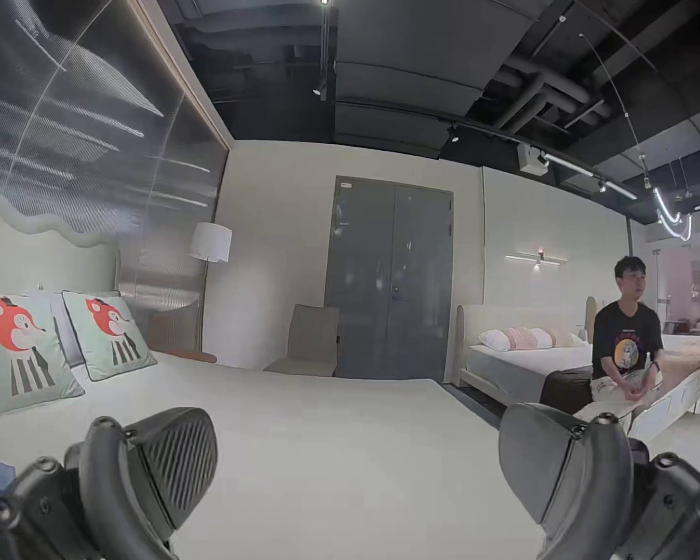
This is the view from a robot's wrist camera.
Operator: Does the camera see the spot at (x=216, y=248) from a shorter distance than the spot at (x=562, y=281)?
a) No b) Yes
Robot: b) Yes
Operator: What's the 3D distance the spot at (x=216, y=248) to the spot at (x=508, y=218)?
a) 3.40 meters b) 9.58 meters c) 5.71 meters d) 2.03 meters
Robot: a) 3.40 meters
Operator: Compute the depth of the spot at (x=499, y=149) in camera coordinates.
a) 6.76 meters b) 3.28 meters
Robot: b) 3.28 meters
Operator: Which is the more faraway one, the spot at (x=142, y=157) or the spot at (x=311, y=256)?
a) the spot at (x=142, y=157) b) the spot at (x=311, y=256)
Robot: b) the spot at (x=311, y=256)
